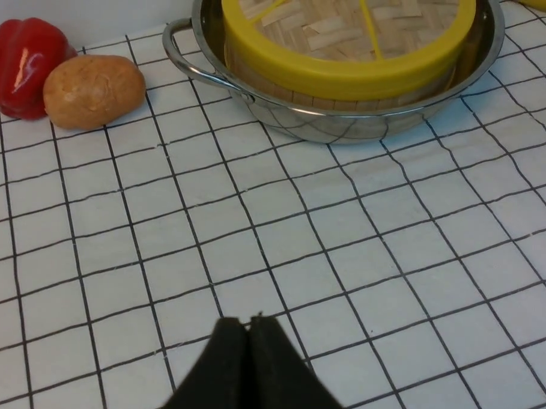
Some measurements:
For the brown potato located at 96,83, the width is 87 millimeters.
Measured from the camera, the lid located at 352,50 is 424 millimeters away.
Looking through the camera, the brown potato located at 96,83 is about 469 millimeters away.
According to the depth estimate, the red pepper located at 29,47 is 480 millimeters from the camera.
